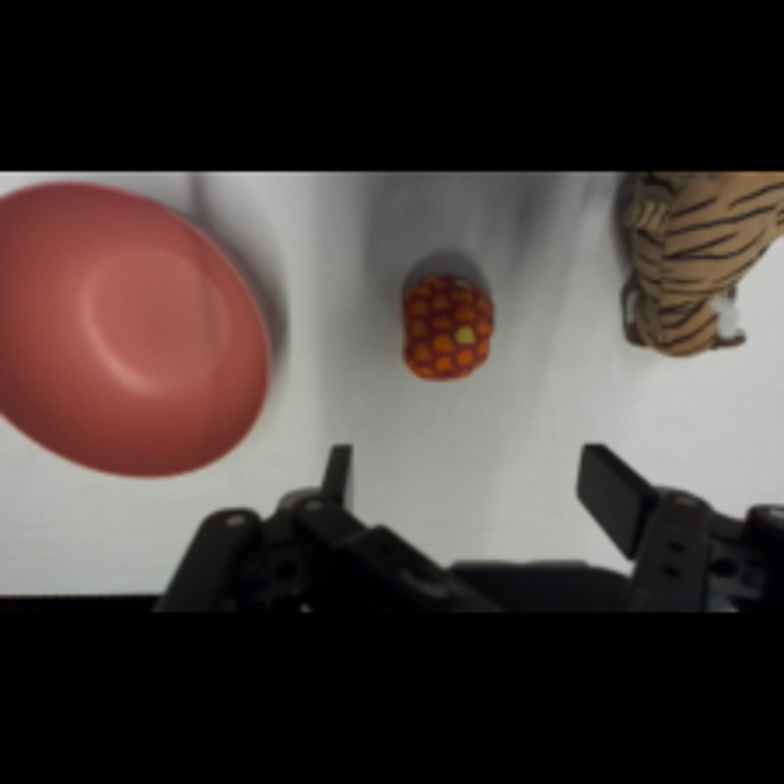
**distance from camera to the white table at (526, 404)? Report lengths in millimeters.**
324 mm

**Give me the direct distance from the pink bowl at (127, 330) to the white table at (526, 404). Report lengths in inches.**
11.5 in

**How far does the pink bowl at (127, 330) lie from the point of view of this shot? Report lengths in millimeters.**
291 mm

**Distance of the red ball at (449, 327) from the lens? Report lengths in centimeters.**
25.1 cm

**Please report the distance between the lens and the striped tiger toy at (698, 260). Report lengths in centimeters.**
22.4 cm

